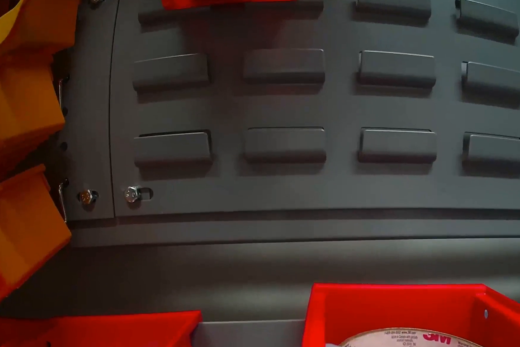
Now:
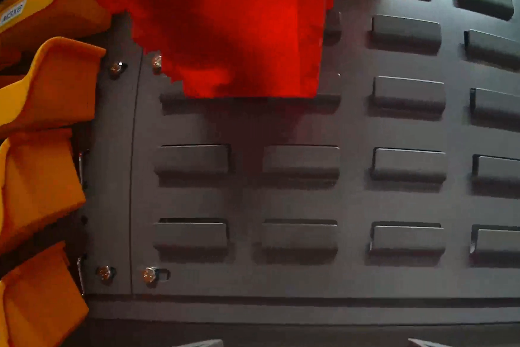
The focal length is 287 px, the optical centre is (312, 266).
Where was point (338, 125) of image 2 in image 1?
[321, 29]
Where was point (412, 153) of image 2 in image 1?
[399, 57]
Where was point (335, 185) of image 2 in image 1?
[320, 90]
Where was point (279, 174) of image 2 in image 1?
[261, 80]
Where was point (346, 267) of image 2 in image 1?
[335, 176]
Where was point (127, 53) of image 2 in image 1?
out of view
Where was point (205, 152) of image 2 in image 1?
[184, 62]
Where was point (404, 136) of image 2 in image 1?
[391, 40]
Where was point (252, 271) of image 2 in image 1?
[238, 184]
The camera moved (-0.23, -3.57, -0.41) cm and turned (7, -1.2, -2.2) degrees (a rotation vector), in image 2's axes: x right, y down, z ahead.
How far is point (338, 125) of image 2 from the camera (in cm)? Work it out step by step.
Same point in image 1: (321, 29)
Lens distortion: too large to triangulate
Depth: about 18.8 cm
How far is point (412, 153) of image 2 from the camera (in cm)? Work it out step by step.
Same point in image 1: (399, 57)
Lens distortion: too large to triangulate
Depth: about 18.7 cm
